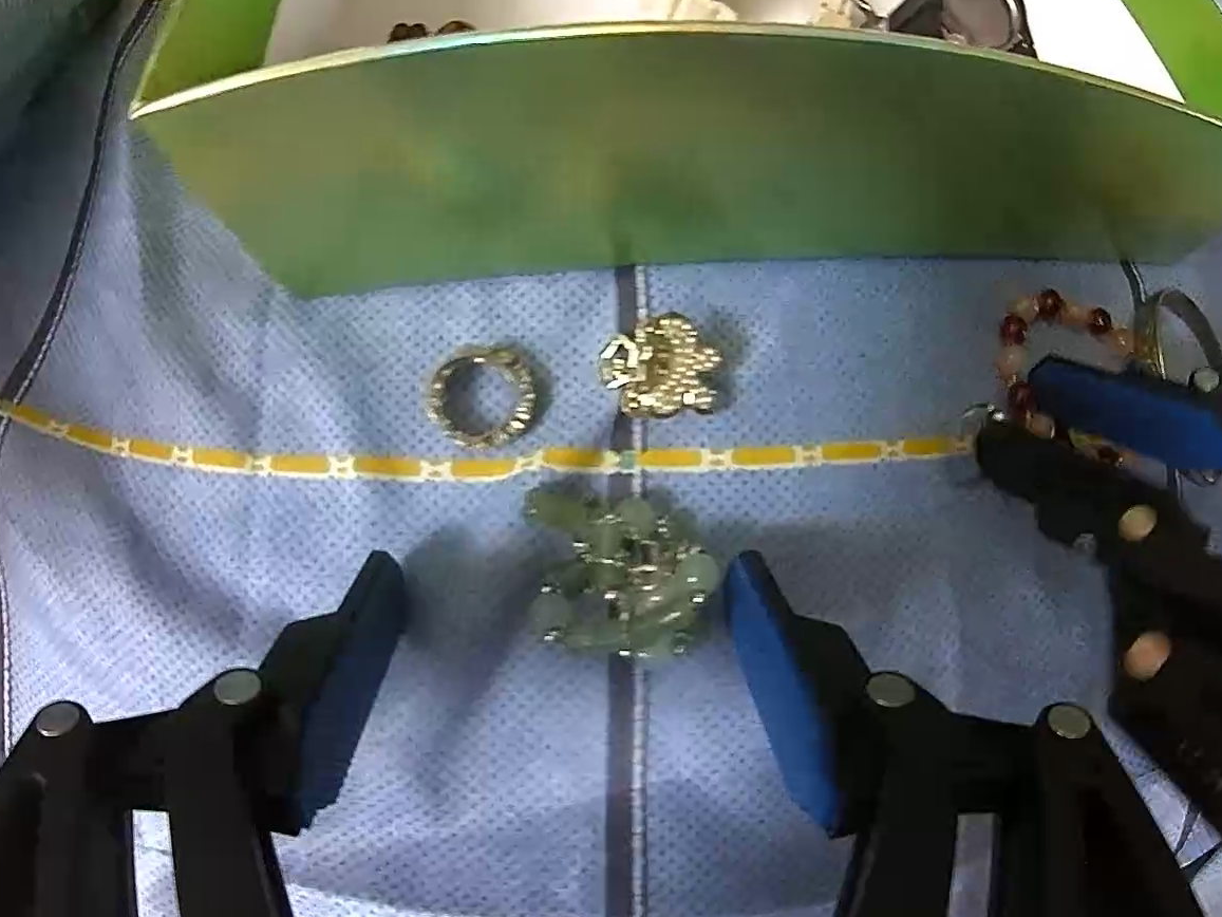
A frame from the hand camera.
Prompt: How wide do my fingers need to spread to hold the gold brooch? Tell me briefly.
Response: About 26mm, judging by the image.

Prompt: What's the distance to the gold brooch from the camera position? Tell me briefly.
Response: About 127mm from the camera.

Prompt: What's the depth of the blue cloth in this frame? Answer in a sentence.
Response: That's 108mm.

